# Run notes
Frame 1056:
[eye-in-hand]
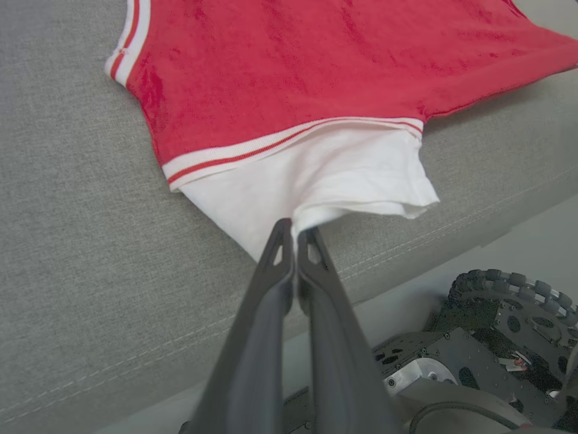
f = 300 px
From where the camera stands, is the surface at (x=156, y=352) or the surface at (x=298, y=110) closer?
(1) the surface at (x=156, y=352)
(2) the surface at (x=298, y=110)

1

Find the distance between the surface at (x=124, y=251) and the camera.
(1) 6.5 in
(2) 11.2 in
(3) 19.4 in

1

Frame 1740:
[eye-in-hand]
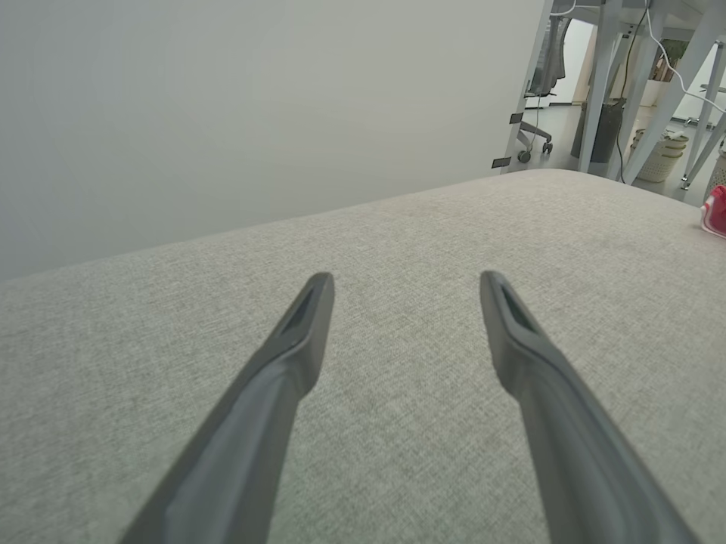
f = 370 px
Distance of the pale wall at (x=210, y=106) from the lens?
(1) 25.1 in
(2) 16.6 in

2

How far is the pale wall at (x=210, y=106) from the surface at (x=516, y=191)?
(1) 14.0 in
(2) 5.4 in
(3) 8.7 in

1

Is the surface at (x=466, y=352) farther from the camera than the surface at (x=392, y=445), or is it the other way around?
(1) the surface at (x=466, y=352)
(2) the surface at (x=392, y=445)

1

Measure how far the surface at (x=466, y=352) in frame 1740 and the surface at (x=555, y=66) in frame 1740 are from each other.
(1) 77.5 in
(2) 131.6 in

1

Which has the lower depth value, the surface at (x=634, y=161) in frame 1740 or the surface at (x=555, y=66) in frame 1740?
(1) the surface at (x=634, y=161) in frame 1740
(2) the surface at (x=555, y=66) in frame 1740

1

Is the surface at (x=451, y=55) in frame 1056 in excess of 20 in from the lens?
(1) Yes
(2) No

2

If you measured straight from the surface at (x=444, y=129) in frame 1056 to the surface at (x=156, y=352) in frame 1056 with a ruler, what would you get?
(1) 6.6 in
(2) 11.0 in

2

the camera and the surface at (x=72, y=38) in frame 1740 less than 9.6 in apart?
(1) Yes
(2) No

2

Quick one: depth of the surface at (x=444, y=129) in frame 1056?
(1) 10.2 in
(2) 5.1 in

1

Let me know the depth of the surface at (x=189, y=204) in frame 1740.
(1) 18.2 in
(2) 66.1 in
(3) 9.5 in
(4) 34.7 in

1

